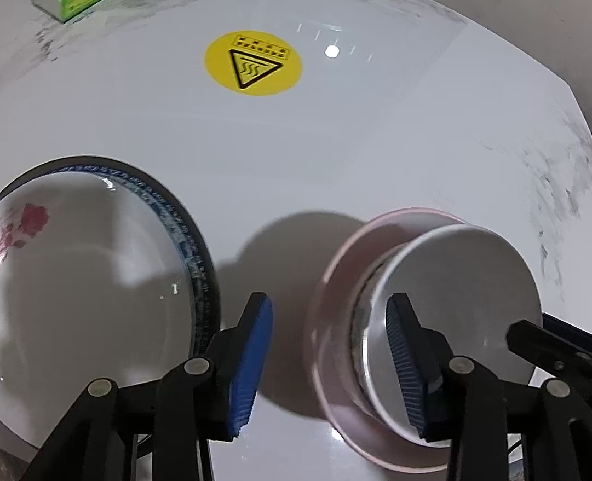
**Can you estimate how far the surface at (253, 357) is from the surface at (265, 424)?
[1] 5.4 cm
[2] 8.7 cm
[3] 13.9 cm
[4] 22.4 cm**
[3] 13.9 cm

**farther from camera: the surface at (265, 424) than the surface at (558, 21)?
[1] Yes
[2] No**
[2] No

**depth from camera for the surface at (454, 106)
[1] 36.0 cm
[2] 21.0 cm**
[1] 36.0 cm

